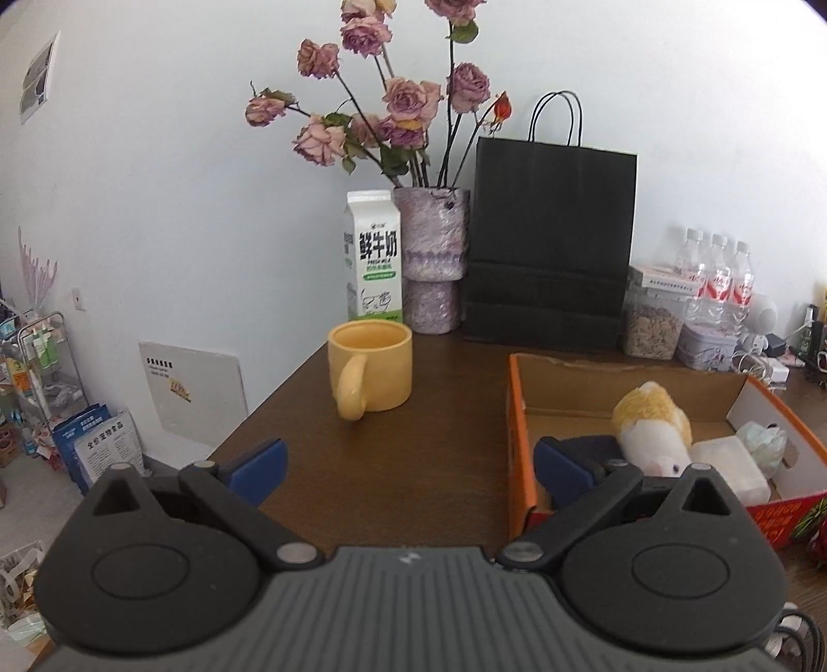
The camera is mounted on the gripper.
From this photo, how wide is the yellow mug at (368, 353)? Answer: 3.6 inches wide.
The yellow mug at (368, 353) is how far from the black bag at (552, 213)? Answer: Around 14.1 inches.
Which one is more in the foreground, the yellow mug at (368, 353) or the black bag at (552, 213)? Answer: The yellow mug is nearer.
